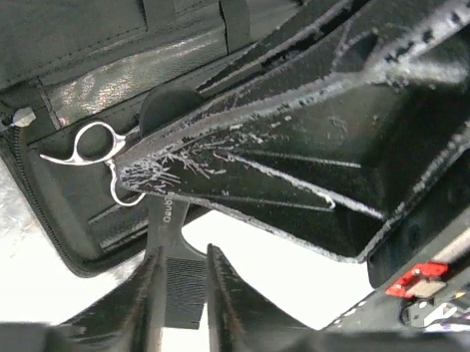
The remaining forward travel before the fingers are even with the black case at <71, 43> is 11 centimeters.
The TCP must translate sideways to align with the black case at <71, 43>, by 6 centimeters to the left.
